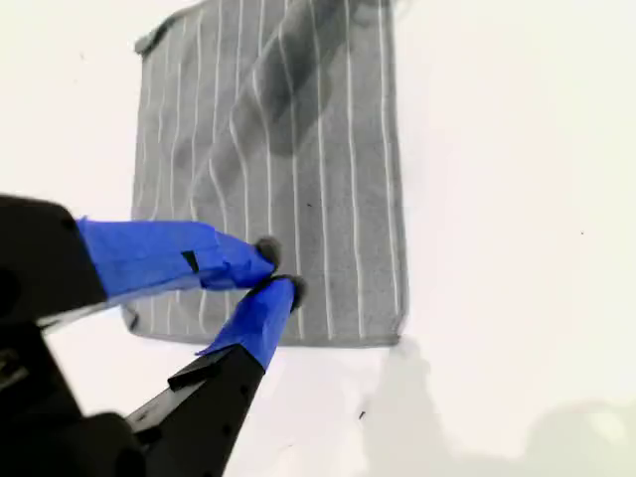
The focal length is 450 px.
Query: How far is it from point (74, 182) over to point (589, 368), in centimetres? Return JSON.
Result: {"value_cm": 50.8}
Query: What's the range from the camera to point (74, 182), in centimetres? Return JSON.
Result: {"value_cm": 50.0}
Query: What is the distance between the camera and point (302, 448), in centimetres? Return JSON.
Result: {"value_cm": 28.6}
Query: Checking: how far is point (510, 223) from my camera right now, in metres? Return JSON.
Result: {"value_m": 0.232}
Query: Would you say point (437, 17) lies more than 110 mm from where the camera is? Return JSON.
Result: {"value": true}
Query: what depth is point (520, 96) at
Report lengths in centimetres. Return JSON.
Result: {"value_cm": 23.5}
